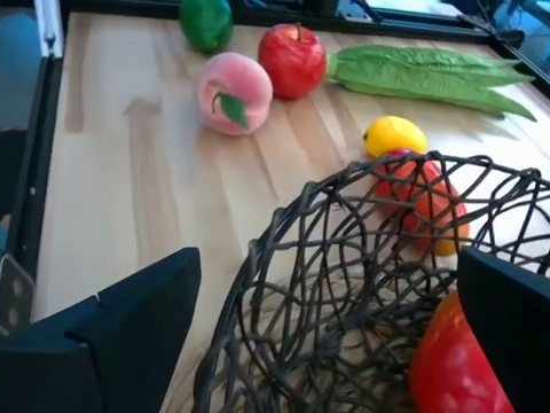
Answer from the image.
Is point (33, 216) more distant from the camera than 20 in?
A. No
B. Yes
A. No
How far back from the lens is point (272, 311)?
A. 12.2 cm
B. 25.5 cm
B. 25.5 cm
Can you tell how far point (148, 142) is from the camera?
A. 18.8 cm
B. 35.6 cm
B. 35.6 cm
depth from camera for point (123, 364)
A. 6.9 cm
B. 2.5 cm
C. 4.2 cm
A. 6.9 cm
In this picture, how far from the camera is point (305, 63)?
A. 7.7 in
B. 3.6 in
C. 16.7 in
C. 16.7 in
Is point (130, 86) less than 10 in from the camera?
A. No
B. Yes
A. No
